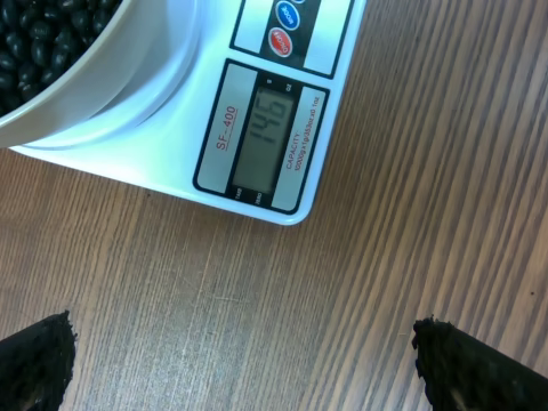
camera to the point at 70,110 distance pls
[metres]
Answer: Its depth is about 0.116 m.
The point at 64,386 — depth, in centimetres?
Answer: Somewhere near 9.0 cm.
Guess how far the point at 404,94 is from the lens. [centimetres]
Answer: Close to 20.9 cm.
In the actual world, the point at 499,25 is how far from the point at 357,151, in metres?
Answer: Around 0.105 m, point to point.
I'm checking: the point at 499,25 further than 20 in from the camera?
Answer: no
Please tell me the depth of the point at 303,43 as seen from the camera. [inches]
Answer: 7.4 in.
